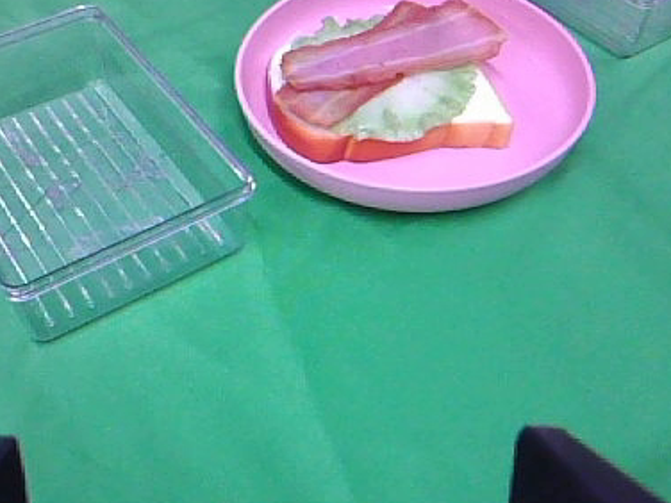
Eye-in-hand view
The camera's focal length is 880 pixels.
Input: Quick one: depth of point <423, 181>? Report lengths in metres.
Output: 0.507
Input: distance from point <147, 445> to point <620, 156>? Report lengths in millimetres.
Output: 322
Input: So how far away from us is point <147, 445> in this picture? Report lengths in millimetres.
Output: 392
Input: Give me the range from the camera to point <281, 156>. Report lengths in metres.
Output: 0.492
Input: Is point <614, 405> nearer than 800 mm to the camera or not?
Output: Yes
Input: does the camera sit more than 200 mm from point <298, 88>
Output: Yes
